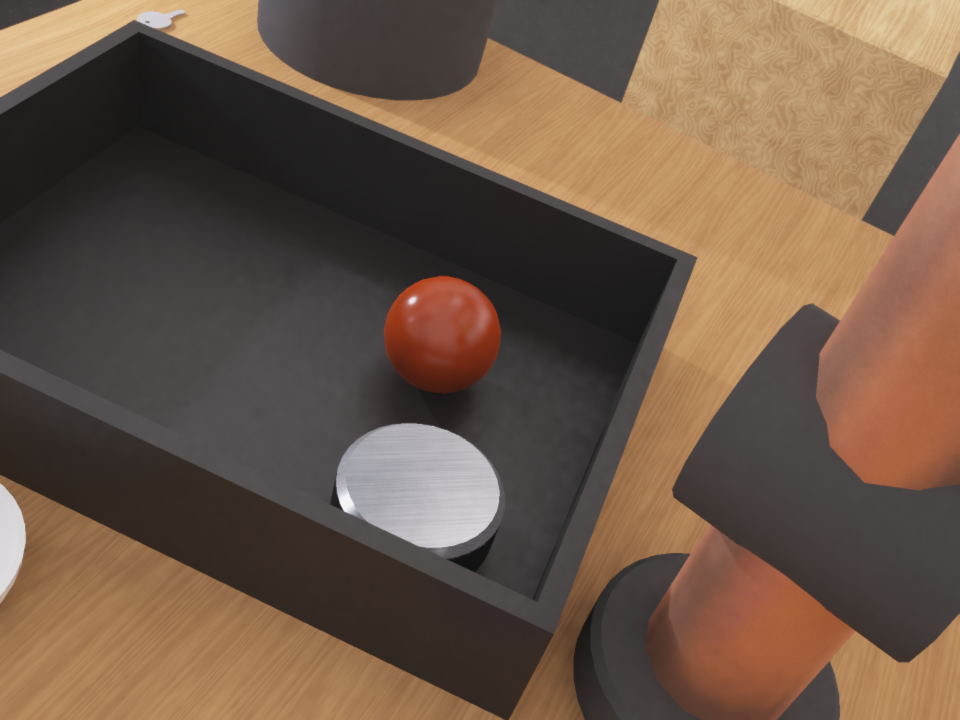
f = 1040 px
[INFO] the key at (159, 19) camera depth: 0.836 metres
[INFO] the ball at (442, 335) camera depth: 0.561 metres
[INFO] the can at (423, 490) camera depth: 0.508 metres
